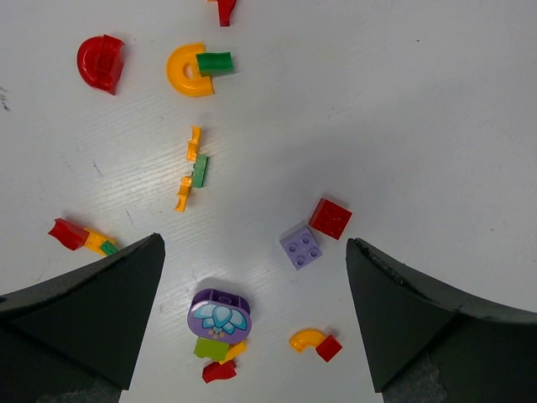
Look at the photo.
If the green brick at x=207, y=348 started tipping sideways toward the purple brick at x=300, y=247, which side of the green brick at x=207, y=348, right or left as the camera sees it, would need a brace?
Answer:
right
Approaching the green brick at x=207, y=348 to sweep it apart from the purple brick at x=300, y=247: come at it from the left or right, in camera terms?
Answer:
right
